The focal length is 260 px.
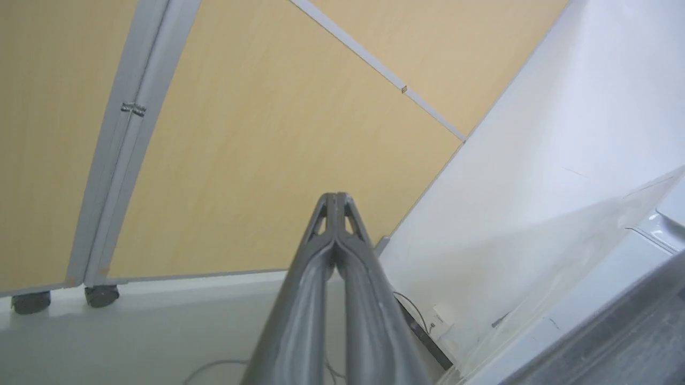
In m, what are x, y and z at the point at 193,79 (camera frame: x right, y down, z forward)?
(-0.258, -0.186, 0.451)

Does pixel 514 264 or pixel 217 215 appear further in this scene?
pixel 514 264

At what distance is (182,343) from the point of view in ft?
2.102

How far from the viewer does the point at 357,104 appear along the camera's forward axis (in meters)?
0.680

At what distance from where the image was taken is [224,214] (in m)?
0.623

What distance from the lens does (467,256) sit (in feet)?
3.471

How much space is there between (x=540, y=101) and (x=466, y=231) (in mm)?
569

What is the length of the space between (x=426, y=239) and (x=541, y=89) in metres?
0.745

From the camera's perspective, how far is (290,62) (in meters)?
0.534

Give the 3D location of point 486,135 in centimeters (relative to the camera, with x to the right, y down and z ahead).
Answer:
(59.9, -20.7, 106.5)

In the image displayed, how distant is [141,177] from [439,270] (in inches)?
43.15

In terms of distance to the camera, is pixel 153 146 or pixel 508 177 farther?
pixel 508 177

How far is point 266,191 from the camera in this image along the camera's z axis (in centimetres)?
65.6

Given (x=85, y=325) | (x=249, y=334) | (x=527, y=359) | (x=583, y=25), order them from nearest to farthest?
(x=527, y=359) < (x=85, y=325) < (x=249, y=334) < (x=583, y=25)

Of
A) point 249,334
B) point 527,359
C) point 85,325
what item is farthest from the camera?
point 249,334

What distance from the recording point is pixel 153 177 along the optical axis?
1.627 ft

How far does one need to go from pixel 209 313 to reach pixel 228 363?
0.492 feet

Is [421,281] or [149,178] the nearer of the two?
[149,178]

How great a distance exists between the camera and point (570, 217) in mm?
861

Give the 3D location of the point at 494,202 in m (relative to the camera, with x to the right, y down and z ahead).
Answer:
(0.603, 0.065, 1.017)

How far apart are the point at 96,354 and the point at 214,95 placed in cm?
61.2

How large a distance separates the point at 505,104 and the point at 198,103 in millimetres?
1090

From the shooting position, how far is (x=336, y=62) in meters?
0.589
